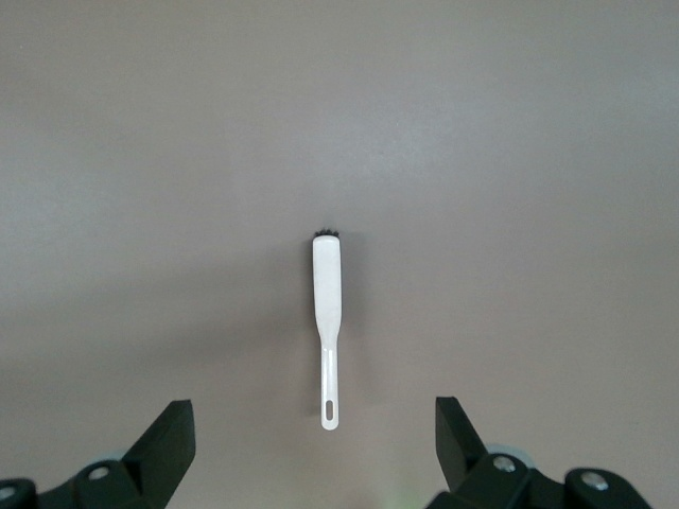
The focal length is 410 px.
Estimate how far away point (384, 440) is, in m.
0.683
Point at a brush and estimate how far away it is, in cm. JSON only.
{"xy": [328, 319], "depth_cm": 60.4}
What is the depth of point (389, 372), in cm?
66.3
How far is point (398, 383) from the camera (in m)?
0.666
